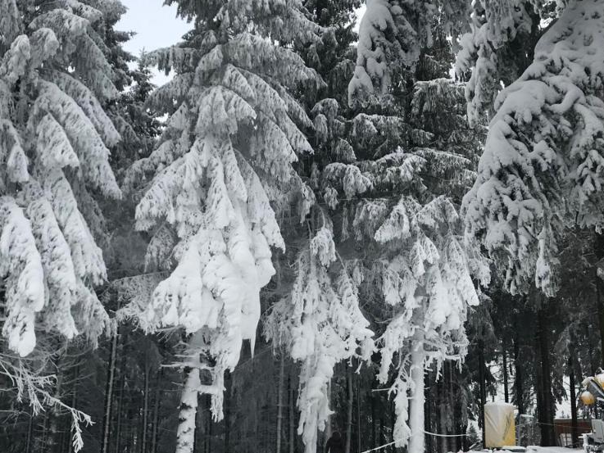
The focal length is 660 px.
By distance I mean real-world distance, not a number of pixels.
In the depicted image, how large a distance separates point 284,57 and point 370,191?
4.47 metres

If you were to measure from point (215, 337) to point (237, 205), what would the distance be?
3011 mm

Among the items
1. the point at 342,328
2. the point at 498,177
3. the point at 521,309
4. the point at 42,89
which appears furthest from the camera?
the point at 521,309

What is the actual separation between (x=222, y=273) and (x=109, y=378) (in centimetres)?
594

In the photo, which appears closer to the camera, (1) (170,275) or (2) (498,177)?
(2) (498,177)

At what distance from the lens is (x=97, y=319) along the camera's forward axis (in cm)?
1333

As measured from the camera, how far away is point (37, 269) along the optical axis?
11.4 metres

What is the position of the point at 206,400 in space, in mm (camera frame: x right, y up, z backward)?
(-3583, -6507, -24459)

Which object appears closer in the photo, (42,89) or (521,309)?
(42,89)

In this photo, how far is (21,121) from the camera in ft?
45.2

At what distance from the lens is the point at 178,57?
16288 mm

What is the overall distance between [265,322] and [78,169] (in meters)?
7.12

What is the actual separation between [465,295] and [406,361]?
2442 millimetres

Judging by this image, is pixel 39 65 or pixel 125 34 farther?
pixel 125 34

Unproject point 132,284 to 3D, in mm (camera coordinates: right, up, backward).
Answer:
(-4067, -1397, -15573)

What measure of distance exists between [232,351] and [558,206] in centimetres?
960

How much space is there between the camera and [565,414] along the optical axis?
37439 mm

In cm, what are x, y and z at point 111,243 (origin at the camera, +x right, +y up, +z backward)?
(-497, -45, -1686)

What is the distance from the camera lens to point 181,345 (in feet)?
56.2

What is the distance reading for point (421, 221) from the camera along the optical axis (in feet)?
56.9

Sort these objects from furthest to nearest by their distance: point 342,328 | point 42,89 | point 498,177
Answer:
point 342,328
point 42,89
point 498,177

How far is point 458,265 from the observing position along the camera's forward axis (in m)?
17.8

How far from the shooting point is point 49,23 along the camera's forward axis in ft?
44.4
